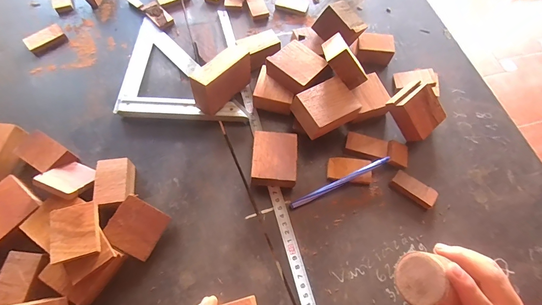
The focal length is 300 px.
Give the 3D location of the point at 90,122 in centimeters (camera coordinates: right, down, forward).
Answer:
(-25.2, -4.2, 41.6)

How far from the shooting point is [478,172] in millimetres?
394

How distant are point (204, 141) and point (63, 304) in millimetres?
227

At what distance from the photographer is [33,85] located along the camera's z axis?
1.429ft

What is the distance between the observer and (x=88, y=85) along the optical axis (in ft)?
1.43

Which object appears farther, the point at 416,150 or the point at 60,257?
the point at 416,150

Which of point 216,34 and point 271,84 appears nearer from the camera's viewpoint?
point 271,84

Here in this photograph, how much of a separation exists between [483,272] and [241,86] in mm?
345

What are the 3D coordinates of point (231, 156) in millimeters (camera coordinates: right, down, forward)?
(-52, 5, 397)

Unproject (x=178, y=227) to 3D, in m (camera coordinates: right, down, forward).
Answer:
(-0.110, 0.089, 0.354)

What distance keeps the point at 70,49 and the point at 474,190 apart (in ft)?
2.02

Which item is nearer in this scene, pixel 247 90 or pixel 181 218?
pixel 181 218

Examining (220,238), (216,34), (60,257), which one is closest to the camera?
(60,257)

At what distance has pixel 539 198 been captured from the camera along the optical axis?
38.0cm

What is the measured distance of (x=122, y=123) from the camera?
412 mm

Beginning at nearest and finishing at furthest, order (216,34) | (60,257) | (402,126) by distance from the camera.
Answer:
1. (60,257)
2. (402,126)
3. (216,34)

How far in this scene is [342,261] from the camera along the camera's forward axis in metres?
0.34

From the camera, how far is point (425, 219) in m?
0.37

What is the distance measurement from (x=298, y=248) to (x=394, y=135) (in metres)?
0.21

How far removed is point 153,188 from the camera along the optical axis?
0.37 metres

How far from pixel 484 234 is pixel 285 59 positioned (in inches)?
12.88

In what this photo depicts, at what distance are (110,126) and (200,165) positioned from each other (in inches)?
5.55

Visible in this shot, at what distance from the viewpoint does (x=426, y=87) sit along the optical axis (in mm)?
393
